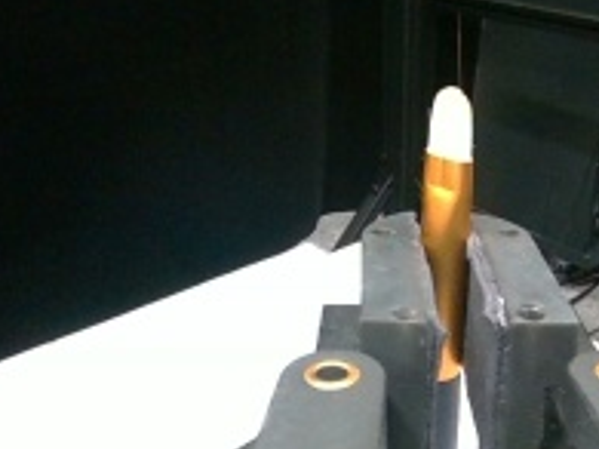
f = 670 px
measured depth of point (575,189) (feet):
5
further back: point (109,146) or point (443,219):
point (109,146)
camera depth of point (115,275) (feet):
4
camera range to point (277,226) (feet):
5
point (345,296) range from camera (feet):
2
